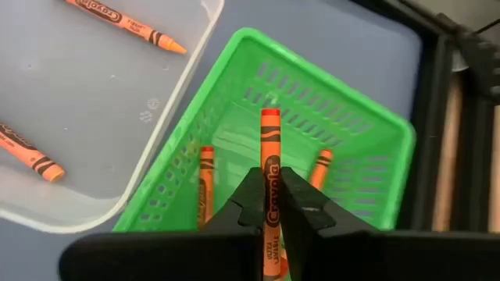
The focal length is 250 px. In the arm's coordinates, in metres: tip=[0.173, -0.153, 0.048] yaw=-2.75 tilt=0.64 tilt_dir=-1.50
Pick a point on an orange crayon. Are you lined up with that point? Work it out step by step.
Orange crayon: at (269, 118)
Going straight down, the gripper lands at: (246, 190)
Gap right in the picture ≈ -0.006 m (as if seen from straight overhead; perspective puts the point's pixel right of the landing spot)
Gap up in the picture ≈ 0.025 m
Picture right, in the arm's axes = (cos(yaw), sin(yaw)) = (cos(-2.75), sin(-2.75)) = (-0.924, -0.382)
Picture up, in the arm's axes = (-sin(yaw), cos(yaw)) = (0.382, -0.924)
Move = gap right × picture right + gap up × picture up = -0.006 × (-0.924, -0.382) + 0.025 × (0.382, -0.924) = (0.015, -0.021) m
Target = tip + move = (0.173, -0.153) + (0.015, -0.021) = (0.188, -0.174) m
Distance to move = √(0.015² + (-0.021)²) = 0.026 m
Lined up (within 0.02 m)? 0.026 ≥ 0.02, so no
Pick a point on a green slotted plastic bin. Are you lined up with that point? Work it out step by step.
Green slotted plastic bin: at (261, 77)
Going straight down, the gripper lands at: (246, 190)
Gap right in the picture ≈ 0.002 m
Gap up in the picture ≈ 0.065 m
Picture right, in the arm's axes = (cos(yaw), sin(yaw)) = (cos(-2.75), sin(-2.75)) = (-0.924, -0.382)
Picture up, in the arm's axes = (-sin(yaw), cos(yaw)) = (0.382, -0.924)
Move = gap right × picture right + gap up × picture up = 0.002 × (-0.924, -0.382) + 0.065 × (0.382, -0.924) = (0.023, -0.061) m
Target = tip + move = (0.173, -0.153) + (0.023, -0.061) = (0.196, -0.214) m
Distance to move = √(0.023² + (-0.061)²) = 0.065 m
Lined up (within 0.02 m)? 0.065 ≥ 0.02, so no
